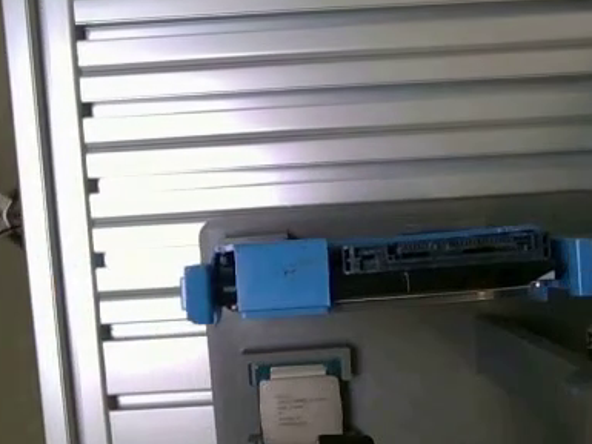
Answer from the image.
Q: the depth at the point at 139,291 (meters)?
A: Looks like 0.322 m.
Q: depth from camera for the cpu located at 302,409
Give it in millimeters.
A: Roughly 300 mm.
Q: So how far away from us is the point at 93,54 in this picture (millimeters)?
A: About 322 mm.
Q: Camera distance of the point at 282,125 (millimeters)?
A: I'd say 323 mm.
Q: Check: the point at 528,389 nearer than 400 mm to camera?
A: yes
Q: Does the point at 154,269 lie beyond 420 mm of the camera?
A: no
